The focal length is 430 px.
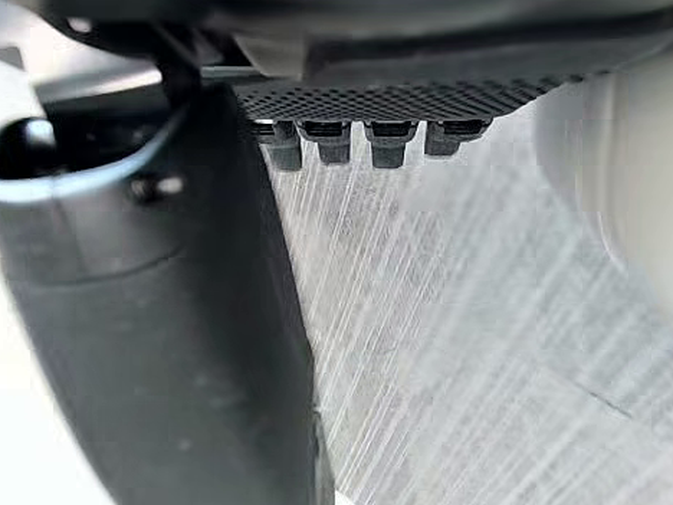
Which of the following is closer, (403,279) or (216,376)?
(216,376)

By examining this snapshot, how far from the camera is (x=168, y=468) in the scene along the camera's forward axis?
6.4 centimetres

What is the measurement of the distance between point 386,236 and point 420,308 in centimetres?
14.2

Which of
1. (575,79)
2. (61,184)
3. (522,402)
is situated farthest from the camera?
(522,402)

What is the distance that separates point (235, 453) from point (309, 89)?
0.198 ft

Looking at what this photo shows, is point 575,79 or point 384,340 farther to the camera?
point 384,340

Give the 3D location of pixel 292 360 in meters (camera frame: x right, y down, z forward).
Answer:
(-0.007, 0.017, 0.067)

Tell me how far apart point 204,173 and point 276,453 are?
43 mm

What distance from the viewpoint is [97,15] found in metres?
0.049

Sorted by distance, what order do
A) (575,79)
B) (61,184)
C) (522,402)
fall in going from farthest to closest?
(522,402) > (575,79) > (61,184)

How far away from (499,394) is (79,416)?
0.772 meters

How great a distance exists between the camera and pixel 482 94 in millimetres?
83

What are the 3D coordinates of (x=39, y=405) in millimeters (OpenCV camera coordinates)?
(-684, 352, 1054)

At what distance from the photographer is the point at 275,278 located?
0.064 m

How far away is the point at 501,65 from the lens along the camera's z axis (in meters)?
0.060

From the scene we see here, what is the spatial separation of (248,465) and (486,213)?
0.638 meters

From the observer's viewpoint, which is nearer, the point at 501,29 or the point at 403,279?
the point at 501,29

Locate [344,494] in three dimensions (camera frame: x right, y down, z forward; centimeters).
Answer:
(2.0, 57.9, 106.1)

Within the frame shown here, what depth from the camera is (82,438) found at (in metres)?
0.061

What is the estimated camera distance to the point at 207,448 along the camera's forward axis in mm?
63

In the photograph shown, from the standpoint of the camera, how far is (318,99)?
8.5 centimetres

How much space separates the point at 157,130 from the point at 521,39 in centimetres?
4.7

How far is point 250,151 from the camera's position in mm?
61
